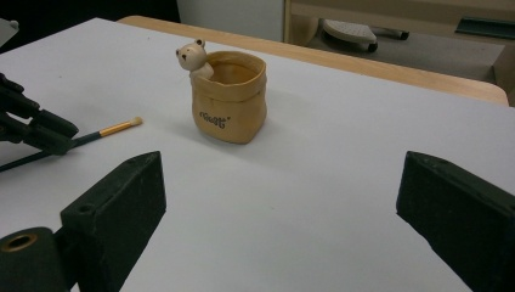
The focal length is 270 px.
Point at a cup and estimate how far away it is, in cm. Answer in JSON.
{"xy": [230, 97], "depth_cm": 24.9}
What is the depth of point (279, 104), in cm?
34.7
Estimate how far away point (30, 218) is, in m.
0.234
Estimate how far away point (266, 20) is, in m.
1.463
